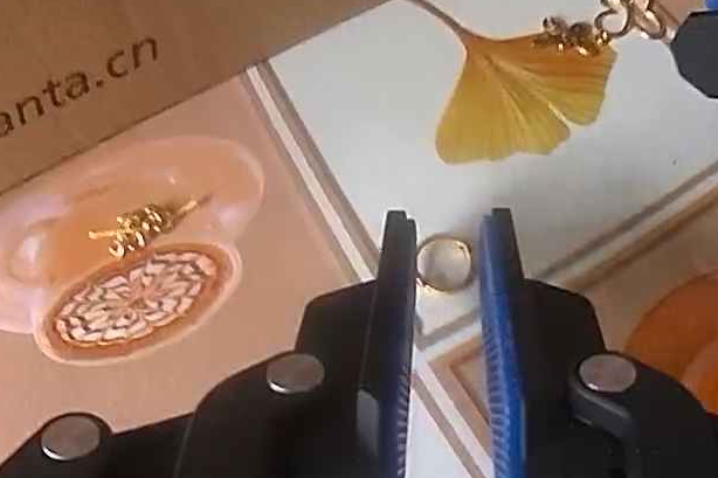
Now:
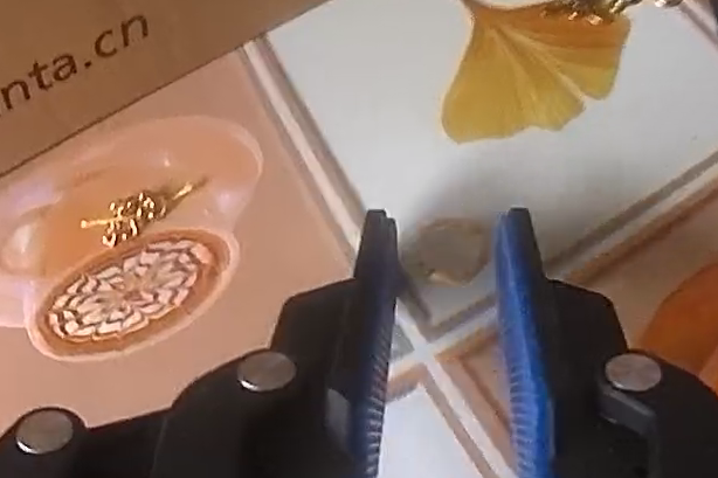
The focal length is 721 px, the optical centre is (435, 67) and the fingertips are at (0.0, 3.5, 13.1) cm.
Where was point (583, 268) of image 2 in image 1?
[571, 281]
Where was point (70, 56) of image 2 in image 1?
[83, 75]
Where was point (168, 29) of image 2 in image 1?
[177, 52]
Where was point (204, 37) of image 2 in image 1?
[210, 61]
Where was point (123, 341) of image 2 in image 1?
[128, 347]
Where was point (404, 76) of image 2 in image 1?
[399, 101]
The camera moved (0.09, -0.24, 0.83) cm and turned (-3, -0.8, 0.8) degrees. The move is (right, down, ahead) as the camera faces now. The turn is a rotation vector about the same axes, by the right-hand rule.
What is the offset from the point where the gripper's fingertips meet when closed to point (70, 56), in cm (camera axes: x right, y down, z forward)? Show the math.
Match in image 1: (83, 75)
Lens distortion: significant, but it mostly cancels in the depth
Corrected for the turn = (83, 75) rotated by (3, 0.8, -0.8) degrees = (95, 42)
Disparity in x = 95 - 70 = 25 px
Pixels from centre = 95 - 435 = -340 px
Depth = (focal length * move right - pixels from centre * move ahead) / disparity = (721 * 0.09 - (-340) * 0.83) / 25 = (64.89 - (-282.2)) / 25 = 347.09 / 25 = 13.9 cm
Right of the camera ~ -7.7 cm
Down from the camera ~ -0.2 cm
From the fingertips = (right, down, depth) - fingertips = (-7.7, -0.2, 13.9) - (0.0, 3.5, 13.1) = (-7.7, -3.7, 0.8) cm
Is that point where the fingertips would close? no
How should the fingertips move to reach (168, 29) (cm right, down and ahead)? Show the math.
Match in image 1: (177, 52)
Lens distortion: small
Corrected for the turn = (177, 52) rotated by (3, 0.8, -0.8) degrees = (187, 18)
Disparity in x = 187 - 168 = 19 px
Pixels from centre = 187 - 435 = -248 px
Depth = (focal length * move right - pixels from centre * move ahead) / disparity = (721 * 0.09 - (-248) * 0.83) / 19 = (64.89 - (-205.84)) / 19 = 270.73 / 19 = 14.2 cm
Right of the camera ~ -5.6 cm
Down from the camera ~ -0.8 cm
From the fingertips = (right, down, depth) - fingertips = (-5.6, -0.8, 14.2) - (0.0, 3.5, 13.1) = (-5.6, -4.3, 1.1) cm
Is that point where the fingertips would close? no
